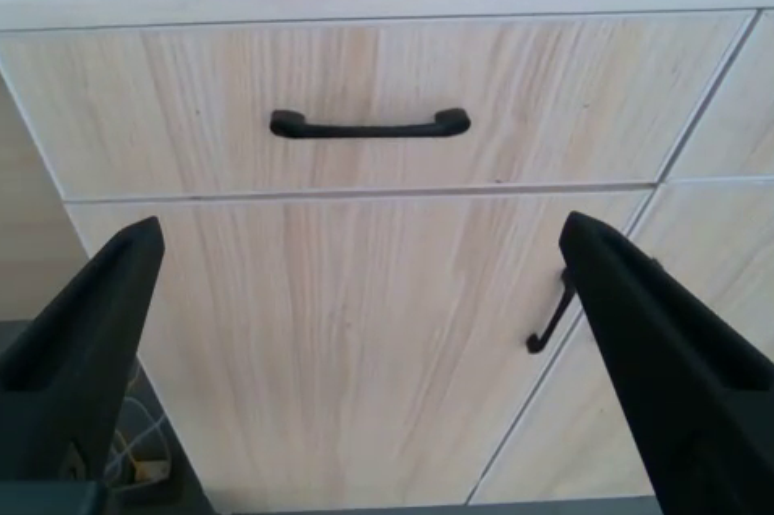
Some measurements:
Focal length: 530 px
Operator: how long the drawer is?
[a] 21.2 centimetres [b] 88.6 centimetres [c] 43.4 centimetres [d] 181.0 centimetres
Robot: c
